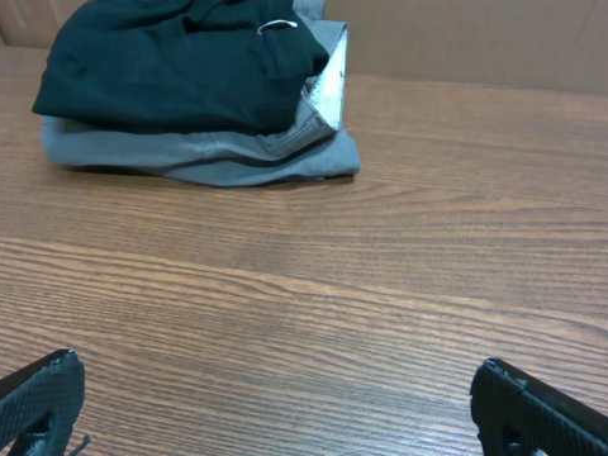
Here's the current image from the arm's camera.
Query: Kindly provide the distance between the spot at (359, 402) and the spot at (91, 284).
Options: 18 cm | 5 cm | 3 cm | 10 cm
Result: 18 cm
Query: What's the straight distance from the spot at (191, 174) over to the spot at (100, 303)?
Options: 8 cm | 13 cm
Result: 13 cm
Query: How far from the spot at (513, 352) is the spot at (0, 223)?
Options: 37 cm | 70 cm
Result: 37 cm
Query: Do you think the spot at (0, 223) or the spot at (100, 303) is closer to the camera?
Options: the spot at (0, 223) | the spot at (100, 303)
Result: the spot at (100, 303)
Query: Does the spot at (232, 252) fall at a range of less than 50 cm from the camera?
Options: Yes | No
Result: Yes
Query: Could you estimate how far the spot at (513, 352) is from the camera?
Options: 52 cm | 24 cm
Result: 24 cm
Query: Please tell me the depth of the spot at (191, 174) as seen from the camera.
Options: 66 cm | 9 cm | 34 cm | 17 cm
Result: 34 cm
Query: Which one's further back, the spot at (359, 402) or the spot at (91, 284)?
Options: the spot at (359, 402) | the spot at (91, 284)
Result: the spot at (91, 284)
